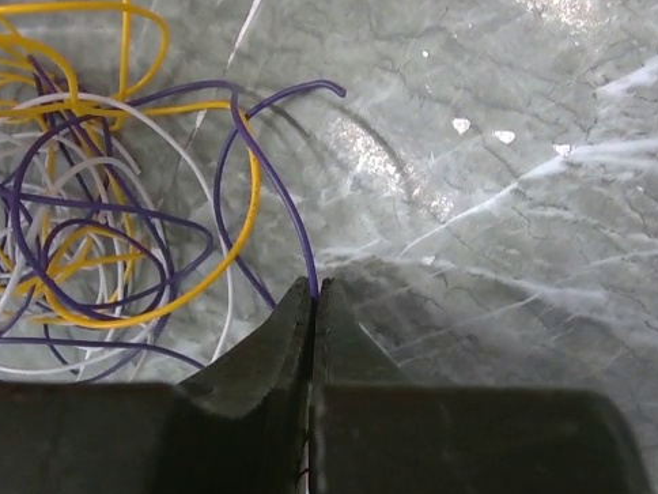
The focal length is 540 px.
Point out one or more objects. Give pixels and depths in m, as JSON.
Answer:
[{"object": "marble-patterned tabletop", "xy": [597, 310], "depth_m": 0.122}]

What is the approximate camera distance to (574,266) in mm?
122

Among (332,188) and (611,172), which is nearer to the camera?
(611,172)

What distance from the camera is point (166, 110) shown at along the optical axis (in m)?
0.17

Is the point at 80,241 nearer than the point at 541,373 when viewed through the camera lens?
No

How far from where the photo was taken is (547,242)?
124 millimetres

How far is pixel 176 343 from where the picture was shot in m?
0.20

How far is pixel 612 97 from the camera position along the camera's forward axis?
0.11 metres

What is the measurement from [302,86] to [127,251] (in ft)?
0.33

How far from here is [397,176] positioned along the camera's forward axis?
14.0 centimetres

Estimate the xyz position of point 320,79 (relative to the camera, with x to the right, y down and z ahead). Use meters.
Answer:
(-0.002, -0.046, 0.145)

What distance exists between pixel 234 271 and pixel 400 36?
92 millimetres

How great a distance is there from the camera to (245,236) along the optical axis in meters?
0.16

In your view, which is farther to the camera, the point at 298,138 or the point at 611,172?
the point at 298,138

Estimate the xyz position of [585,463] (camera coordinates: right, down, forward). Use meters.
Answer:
(0.015, 0.013, 0.031)

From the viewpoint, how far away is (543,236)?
0.407 ft

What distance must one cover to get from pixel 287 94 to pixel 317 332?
0.248ft

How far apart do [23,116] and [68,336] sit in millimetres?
102
